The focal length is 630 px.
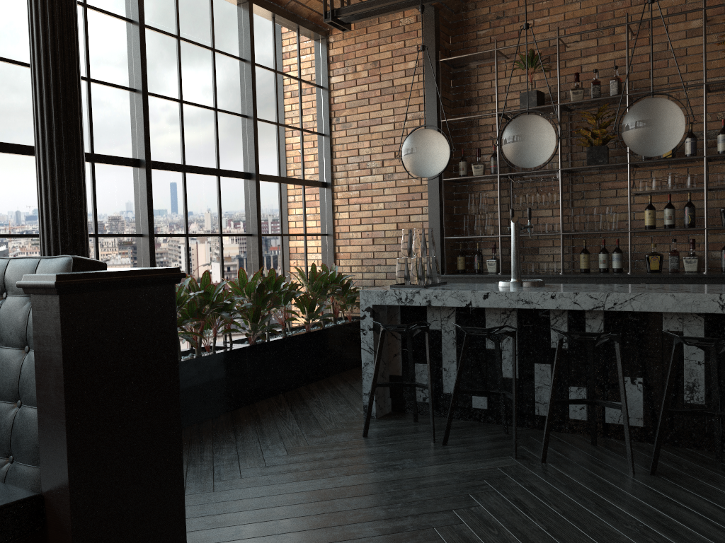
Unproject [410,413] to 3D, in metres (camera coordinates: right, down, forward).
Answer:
(0.34, 1.01, 4.46)

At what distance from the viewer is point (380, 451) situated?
3.67m

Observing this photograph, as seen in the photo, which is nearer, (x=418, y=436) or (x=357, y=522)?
(x=357, y=522)

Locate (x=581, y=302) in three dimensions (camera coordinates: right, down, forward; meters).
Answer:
(1.25, 0.18, 3.60)

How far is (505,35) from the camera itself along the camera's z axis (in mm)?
6105

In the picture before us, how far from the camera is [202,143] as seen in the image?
5231 mm

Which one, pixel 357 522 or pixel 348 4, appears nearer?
pixel 357 522

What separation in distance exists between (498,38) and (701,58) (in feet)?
5.98

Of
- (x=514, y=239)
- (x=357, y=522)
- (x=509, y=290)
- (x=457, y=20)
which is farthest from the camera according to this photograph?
(x=457, y=20)

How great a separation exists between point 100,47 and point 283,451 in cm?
305

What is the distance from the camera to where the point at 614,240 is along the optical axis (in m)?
5.69

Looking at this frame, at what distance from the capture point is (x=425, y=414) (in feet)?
14.4

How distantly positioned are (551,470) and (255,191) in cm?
357

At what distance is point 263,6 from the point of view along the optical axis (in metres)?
5.78

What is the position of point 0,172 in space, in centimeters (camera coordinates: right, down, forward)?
(-220, -60, 381)

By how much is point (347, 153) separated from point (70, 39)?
13.3ft

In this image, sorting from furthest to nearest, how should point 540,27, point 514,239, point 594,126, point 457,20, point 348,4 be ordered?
point 457,20 > point 540,27 > point 594,126 > point 348,4 > point 514,239

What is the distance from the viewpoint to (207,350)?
4825mm

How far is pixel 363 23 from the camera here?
21.2 ft

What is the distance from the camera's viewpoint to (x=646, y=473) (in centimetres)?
320

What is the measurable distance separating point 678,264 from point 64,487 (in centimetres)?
492

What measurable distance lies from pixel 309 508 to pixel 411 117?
14.1 ft
